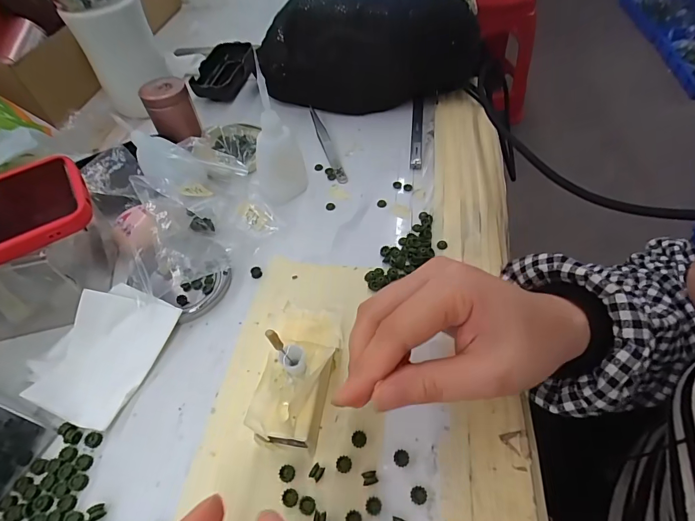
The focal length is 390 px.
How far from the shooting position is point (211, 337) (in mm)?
284

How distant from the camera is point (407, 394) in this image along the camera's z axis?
0.598 ft

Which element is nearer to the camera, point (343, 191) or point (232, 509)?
point (232, 509)

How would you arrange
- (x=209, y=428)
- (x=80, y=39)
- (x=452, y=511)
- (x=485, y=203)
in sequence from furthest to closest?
(x=80, y=39), (x=485, y=203), (x=209, y=428), (x=452, y=511)

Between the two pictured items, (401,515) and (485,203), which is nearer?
(401,515)

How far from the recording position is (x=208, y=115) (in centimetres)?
49.2

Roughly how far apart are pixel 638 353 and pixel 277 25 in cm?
44.0

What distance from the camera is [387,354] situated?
18.3 centimetres

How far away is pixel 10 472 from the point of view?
0.234 meters

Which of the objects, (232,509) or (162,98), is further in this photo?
(162,98)

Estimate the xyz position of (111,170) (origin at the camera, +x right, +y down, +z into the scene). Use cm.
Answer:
(-21.4, -8.2, 35.5)

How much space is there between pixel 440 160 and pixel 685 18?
2646 millimetres

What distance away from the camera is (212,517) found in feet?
0.535

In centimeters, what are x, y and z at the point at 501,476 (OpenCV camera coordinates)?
(8.7, 12.2, 22.0)

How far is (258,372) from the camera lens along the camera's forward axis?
0.266 meters

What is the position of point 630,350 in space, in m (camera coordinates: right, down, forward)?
(0.155, 0.049, 0.214)

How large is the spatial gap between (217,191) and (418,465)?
27.7cm

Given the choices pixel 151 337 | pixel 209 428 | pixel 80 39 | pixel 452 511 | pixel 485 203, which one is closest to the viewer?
pixel 452 511

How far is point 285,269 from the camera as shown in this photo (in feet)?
1.036

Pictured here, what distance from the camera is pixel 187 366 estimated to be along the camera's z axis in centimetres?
27.1

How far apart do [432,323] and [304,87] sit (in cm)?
49.8

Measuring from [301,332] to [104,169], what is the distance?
25.3cm

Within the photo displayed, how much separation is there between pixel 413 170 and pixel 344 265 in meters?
0.128
